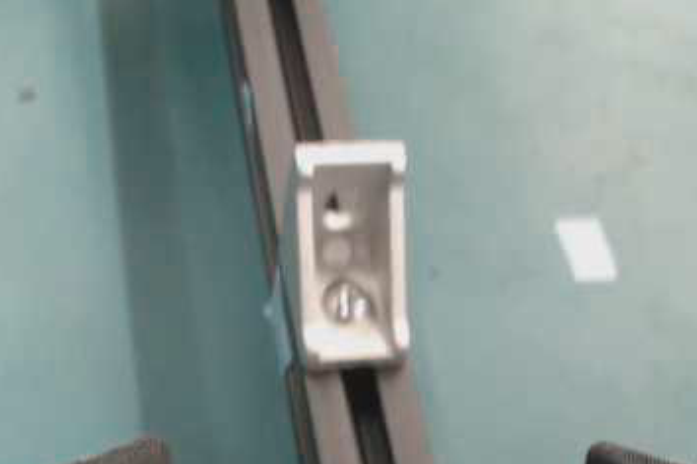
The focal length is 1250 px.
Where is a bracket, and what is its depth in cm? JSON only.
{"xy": [347, 254], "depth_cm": 22.1}
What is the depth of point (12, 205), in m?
0.27
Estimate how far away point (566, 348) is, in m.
0.27
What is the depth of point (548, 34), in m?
0.33
